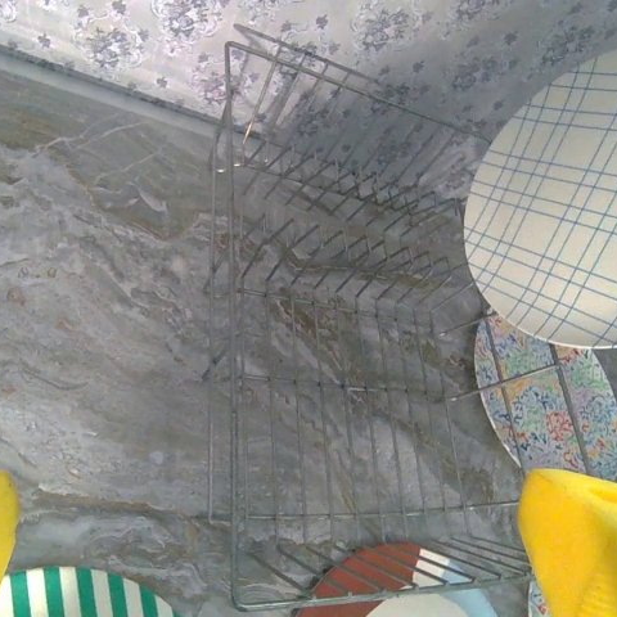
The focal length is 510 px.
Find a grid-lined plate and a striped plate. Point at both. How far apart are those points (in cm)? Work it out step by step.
Grid-lined plate: pixel (564, 224), depth ≈ 43.1 cm
Striped plate: pixel (50, 591), depth ≈ 32.4 cm
Gap in the image plane ≈ 47.4 cm
Depth gap = 43.1 - 32.4 = 10.7 cm
Distance = √(gap in the image plane² + depth gap²) = √(47.4² + 10.7²) = 48.6 cm
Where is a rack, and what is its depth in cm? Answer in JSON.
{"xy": [352, 440], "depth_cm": 47.8}
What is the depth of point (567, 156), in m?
0.428
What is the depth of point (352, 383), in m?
0.502
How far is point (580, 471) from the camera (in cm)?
59.4
